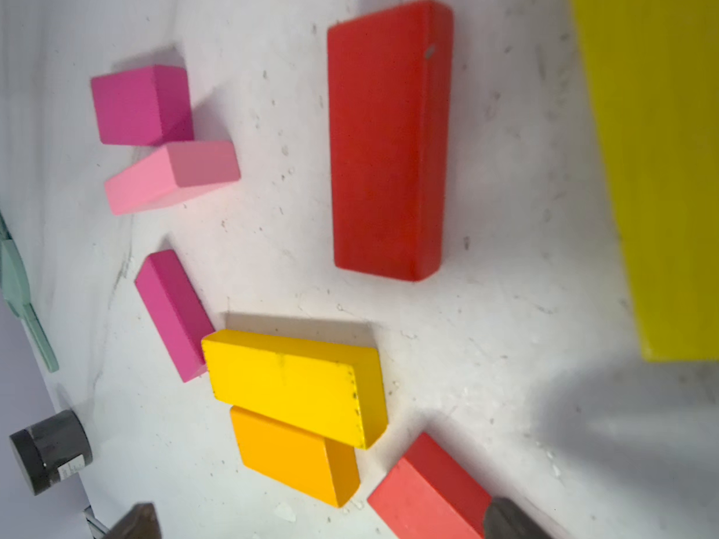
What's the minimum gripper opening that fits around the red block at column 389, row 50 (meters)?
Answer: 0.030
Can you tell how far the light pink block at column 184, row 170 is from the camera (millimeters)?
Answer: 140
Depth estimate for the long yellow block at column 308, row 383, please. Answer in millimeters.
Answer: 142
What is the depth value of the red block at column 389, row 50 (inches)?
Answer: 3.6
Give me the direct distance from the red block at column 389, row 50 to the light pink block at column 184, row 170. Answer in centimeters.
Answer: 8.2
